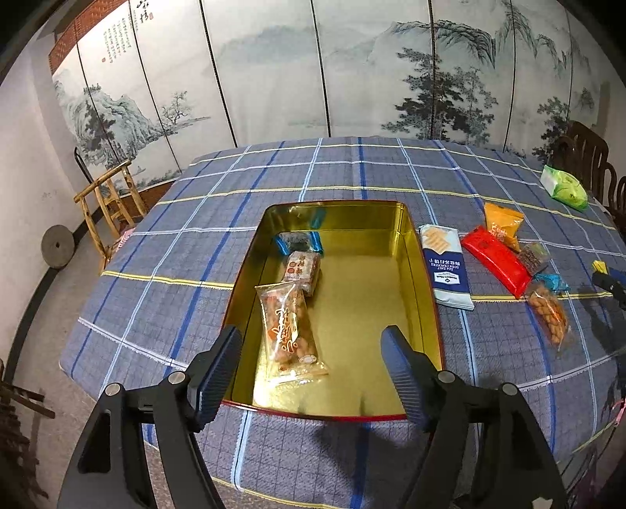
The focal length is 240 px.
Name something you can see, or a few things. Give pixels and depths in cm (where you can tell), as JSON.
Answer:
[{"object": "twist pack", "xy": [548, 313]}, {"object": "red pack", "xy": [495, 260], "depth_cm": 24.1}, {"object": "orange pack", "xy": [503, 226], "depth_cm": 25.5}, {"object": "gold tin", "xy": [425, 290], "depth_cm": 20.2}, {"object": "dark pack", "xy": [534, 256]}, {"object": "blue-white cracker pack", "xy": [446, 266], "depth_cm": 24.3}]

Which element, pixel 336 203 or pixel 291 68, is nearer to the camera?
pixel 336 203

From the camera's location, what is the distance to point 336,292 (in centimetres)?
26.1

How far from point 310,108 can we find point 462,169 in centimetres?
81.3

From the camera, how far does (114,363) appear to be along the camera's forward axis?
0.22 m

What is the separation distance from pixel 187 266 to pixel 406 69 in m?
1.10

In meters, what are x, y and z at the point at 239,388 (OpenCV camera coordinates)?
(-0.067, 0.115, 0.199)

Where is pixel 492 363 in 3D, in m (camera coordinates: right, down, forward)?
(0.180, 0.096, 0.175)

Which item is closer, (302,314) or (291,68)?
(302,314)

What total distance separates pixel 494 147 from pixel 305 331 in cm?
138.9

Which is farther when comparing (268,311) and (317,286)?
(317,286)

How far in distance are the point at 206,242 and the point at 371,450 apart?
347 mm

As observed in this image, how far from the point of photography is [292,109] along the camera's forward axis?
96.0cm

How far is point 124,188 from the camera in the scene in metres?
1.40

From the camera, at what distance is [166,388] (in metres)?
0.06

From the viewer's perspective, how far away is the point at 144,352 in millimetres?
230

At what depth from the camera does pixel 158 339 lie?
0.794ft

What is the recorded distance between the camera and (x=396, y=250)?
0.29 meters
